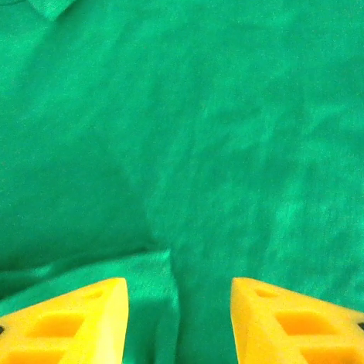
Tell me how far the end effector's fingertips are from the cloth at (242, 132).

86 millimeters

